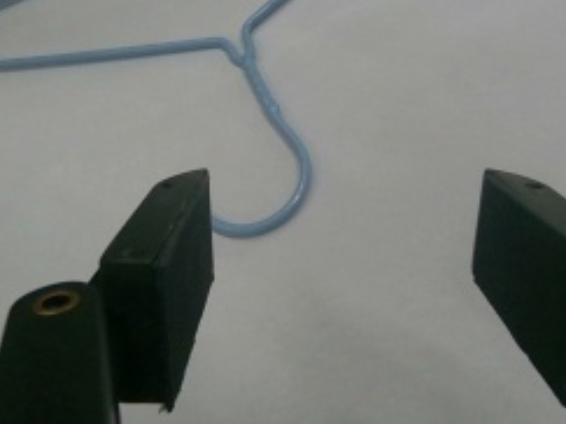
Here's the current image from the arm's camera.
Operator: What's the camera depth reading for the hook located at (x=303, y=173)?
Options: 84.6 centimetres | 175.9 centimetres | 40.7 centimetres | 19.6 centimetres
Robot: 19.6 centimetres
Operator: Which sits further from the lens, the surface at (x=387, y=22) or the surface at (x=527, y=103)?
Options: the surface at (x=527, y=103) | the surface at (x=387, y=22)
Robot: the surface at (x=387, y=22)
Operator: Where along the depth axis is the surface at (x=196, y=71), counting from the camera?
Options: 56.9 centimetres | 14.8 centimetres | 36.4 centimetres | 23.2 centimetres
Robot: 23.2 centimetres
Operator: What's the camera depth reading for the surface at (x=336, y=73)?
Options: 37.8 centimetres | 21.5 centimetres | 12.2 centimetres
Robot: 21.5 centimetres
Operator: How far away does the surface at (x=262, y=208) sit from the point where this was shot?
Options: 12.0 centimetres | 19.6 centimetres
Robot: 19.6 centimetres
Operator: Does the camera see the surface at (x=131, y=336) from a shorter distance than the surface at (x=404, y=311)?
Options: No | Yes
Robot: Yes
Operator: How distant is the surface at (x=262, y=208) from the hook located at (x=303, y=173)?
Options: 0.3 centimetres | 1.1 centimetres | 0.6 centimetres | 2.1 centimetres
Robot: 2.1 centimetres
